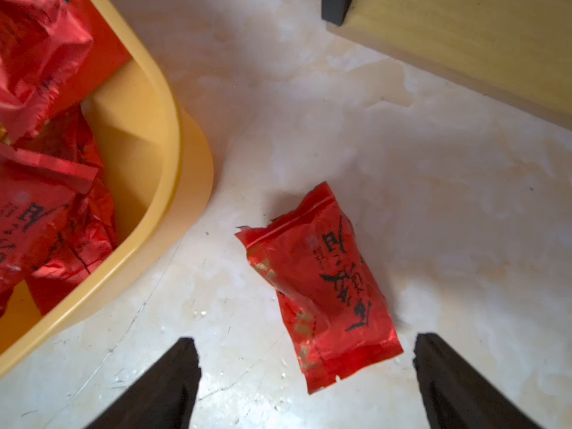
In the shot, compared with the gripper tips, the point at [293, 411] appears lower.
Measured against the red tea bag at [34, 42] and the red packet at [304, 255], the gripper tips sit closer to the red packet.
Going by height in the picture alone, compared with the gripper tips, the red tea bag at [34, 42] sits higher.
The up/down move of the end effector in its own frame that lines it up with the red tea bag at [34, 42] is 9.6 cm up.
